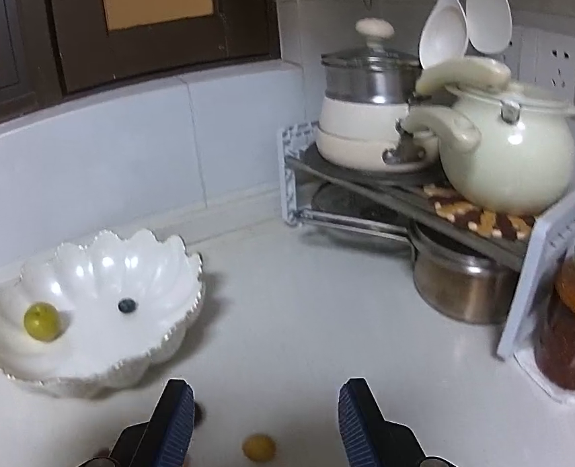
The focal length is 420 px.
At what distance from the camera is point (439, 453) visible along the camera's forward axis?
30.4cm

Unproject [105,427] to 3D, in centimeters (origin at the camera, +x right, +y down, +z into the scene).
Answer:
(-17.5, 18.5, 34.0)

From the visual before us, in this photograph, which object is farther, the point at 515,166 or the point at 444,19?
the point at 444,19

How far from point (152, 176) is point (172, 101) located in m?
0.114

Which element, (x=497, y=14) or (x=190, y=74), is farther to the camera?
(x=190, y=74)

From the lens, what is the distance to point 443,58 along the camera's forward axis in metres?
0.428

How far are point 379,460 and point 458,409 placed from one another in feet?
1.070

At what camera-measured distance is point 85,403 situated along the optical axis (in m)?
0.365

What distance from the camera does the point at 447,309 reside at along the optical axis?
1.489ft

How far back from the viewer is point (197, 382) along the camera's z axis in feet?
1.285

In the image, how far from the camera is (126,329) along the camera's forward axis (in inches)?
18.01

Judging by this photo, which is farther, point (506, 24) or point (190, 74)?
point (190, 74)

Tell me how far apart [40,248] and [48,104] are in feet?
0.712

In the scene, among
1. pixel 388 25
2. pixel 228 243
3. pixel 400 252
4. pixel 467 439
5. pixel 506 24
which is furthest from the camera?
pixel 228 243

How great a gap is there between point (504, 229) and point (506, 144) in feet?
0.274

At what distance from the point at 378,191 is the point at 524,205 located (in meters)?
0.168

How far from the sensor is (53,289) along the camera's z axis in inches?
19.60

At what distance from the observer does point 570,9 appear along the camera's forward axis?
342mm

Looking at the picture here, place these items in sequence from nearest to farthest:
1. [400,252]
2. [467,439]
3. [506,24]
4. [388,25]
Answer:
[467,439]
[506,24]
[388,25]
[400,252]

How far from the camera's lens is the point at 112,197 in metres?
0.566

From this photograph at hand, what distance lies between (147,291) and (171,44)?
37.4 centimetres

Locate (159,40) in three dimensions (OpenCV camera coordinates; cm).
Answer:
(-19.0, -29.9, 56.3)

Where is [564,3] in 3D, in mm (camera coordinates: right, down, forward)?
(321, -276, 346)
